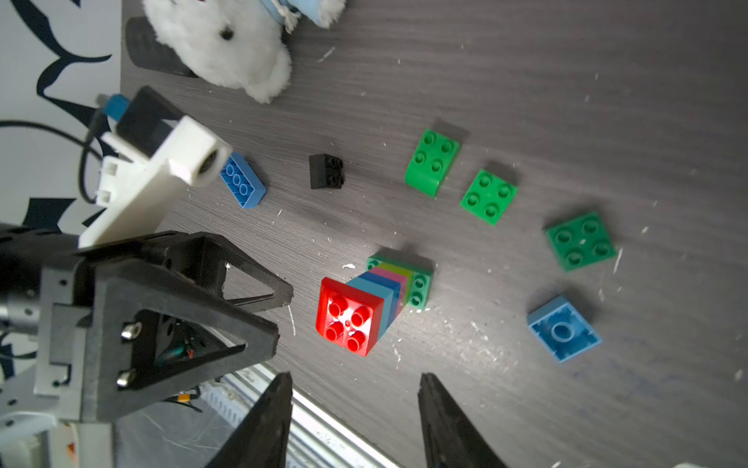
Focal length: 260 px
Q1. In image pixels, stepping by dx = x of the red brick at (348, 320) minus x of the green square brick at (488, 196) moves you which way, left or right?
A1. left

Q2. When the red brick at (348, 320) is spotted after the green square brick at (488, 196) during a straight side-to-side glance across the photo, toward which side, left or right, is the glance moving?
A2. left

